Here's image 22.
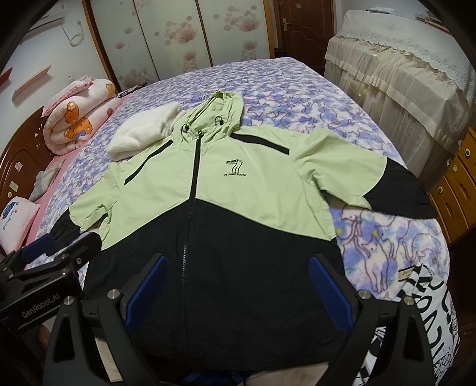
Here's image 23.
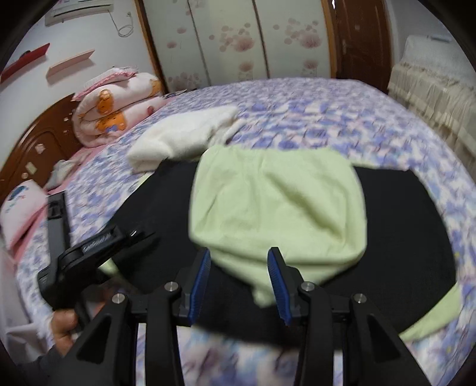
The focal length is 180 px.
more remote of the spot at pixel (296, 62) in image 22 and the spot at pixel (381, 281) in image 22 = spot at pixel (296, 62) in image 22
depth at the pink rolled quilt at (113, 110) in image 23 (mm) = 797
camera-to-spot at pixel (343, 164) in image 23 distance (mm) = 247
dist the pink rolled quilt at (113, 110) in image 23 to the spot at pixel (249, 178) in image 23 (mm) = 1070
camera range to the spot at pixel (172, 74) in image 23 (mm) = 1741
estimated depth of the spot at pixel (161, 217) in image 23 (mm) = 273
